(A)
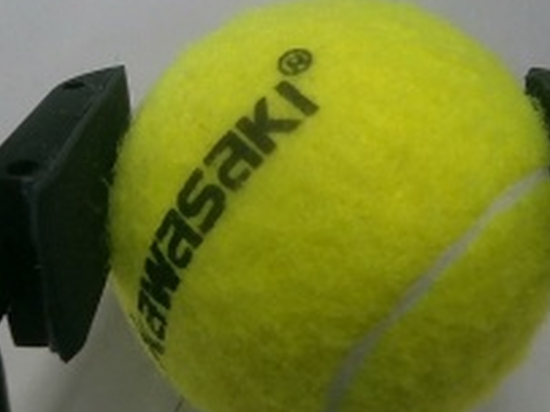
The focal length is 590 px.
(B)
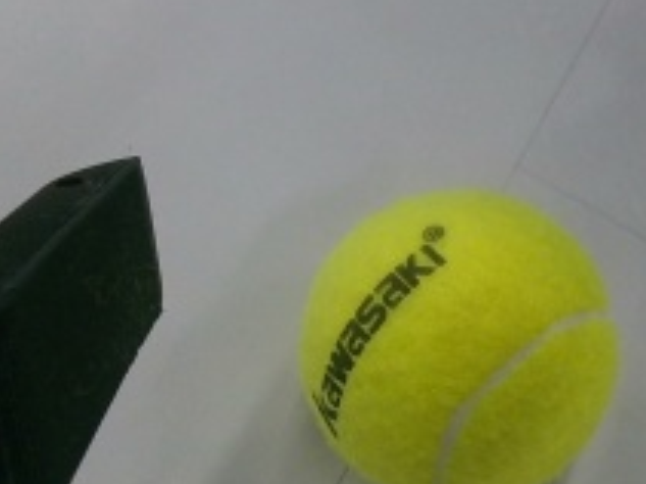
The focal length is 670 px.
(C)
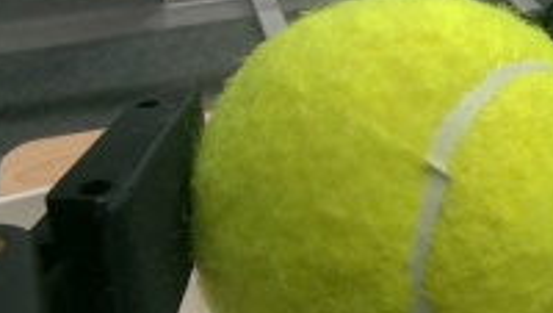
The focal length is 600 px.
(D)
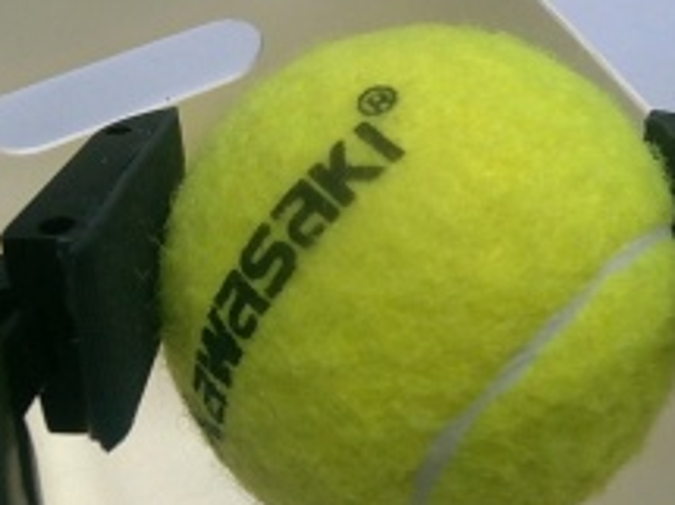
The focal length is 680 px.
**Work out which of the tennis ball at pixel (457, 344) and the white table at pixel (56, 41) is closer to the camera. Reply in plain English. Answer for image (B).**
The tennis ball is in front.

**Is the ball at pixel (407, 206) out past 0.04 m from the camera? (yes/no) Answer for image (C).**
yes

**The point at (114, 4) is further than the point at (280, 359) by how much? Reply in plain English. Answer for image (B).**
About 0.056 m.

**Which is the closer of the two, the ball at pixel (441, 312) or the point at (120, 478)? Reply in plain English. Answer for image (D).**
It looks like the ball at pixel (441, 312) is nearer.

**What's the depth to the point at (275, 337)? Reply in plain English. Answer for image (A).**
The camera is 0.071 m from the point at (275, 337).

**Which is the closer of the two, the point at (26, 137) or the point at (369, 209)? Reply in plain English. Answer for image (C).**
The point at (369, 209) is the nearer one.

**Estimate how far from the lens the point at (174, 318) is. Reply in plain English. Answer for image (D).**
That's 0.091 m.

